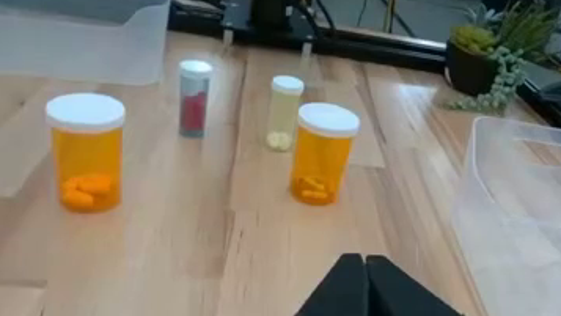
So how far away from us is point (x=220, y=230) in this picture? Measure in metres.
Point (x=220, y=230) lies at roughly 0.325 metres from the camera.
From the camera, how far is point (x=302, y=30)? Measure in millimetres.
The camera sees point (x=302, y=30) at a depth of 688 millimetres.
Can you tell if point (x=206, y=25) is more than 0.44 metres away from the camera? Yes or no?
Yes.
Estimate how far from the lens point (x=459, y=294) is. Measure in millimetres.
Relative to the camera, point (x=459, y=294) sits at a depth of 309 millimetres.
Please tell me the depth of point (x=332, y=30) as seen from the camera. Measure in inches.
Point (x=332, y=30) has a depth from the camera of 28.1 inches.
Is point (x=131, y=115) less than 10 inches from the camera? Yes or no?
No.
